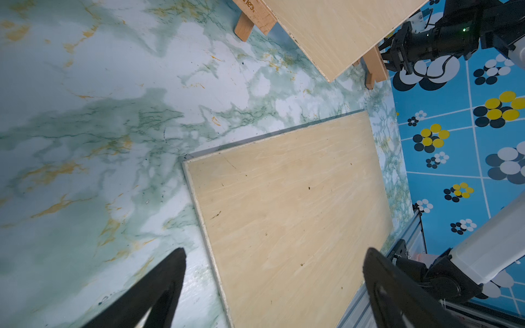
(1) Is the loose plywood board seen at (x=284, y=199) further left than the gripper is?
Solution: No
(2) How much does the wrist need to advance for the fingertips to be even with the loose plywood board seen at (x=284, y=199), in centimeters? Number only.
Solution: 14.1
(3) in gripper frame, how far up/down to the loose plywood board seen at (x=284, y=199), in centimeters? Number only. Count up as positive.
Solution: -8.1
